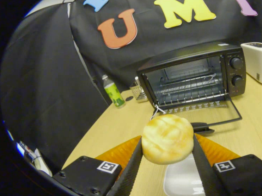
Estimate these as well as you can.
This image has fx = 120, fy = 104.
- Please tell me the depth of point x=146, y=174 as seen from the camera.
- 0.216 m
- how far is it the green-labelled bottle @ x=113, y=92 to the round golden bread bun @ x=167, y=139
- 0.491 m
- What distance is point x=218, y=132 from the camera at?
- 0.210 m
